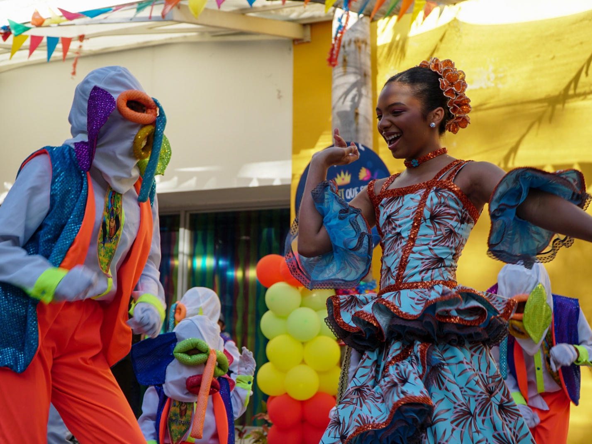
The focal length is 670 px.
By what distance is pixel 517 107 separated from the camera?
232 inches

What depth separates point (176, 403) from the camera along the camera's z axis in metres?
4.22

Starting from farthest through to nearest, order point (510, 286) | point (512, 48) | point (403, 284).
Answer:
point (512, 48) > point (510, 286) > point (403, 284)

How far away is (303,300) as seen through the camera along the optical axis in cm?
525

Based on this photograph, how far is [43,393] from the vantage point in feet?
6.90

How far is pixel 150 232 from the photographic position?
2.56m

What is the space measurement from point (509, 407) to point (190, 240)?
6.66 meters

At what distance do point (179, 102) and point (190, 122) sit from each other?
267mm

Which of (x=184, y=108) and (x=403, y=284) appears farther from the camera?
(x=184, y=108)

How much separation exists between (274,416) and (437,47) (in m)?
3.61

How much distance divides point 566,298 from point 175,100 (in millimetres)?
4688

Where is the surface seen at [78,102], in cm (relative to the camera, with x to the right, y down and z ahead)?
(-78, -43, 241)

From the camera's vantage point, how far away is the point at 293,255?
2.23 metres

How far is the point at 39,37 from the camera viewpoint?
21.3ft

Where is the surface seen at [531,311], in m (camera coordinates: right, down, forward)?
(1.43, 0.55, 4.12)

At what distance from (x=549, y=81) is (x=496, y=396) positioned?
185 inches

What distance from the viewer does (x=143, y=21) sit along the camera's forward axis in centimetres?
645

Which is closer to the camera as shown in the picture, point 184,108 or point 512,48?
point 512,48

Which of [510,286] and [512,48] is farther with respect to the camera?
[512,48]

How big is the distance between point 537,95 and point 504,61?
16.9 inches

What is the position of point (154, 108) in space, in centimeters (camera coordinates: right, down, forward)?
(-51, -41, 243)

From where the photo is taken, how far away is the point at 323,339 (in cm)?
504

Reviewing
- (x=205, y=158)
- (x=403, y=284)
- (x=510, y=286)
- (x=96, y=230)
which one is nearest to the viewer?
(x=403, y=284)
